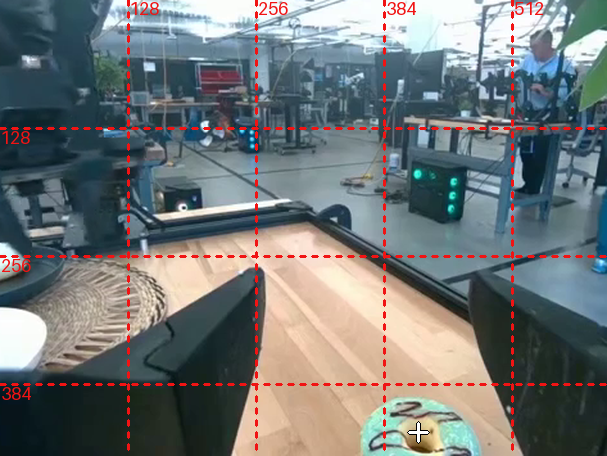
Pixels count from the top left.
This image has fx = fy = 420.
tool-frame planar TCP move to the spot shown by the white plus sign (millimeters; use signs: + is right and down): (53, 184)
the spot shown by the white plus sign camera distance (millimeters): 292
